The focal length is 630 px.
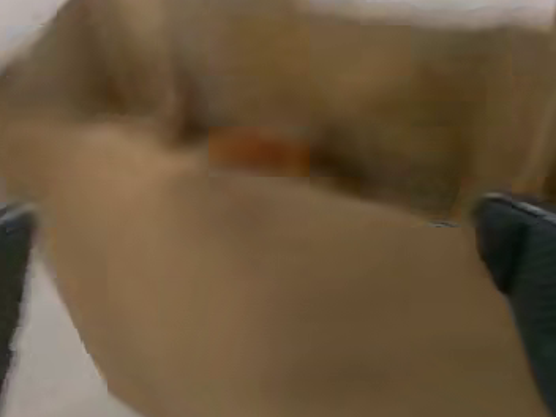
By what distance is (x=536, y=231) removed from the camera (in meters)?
0.092

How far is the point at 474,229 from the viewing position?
0.109 meters

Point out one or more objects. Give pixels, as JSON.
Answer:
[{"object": "toy", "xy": [247, 149]}, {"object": "bag", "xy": [335, 294]}]

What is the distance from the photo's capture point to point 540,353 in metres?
0.091

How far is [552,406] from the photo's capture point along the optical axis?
0.293 ft
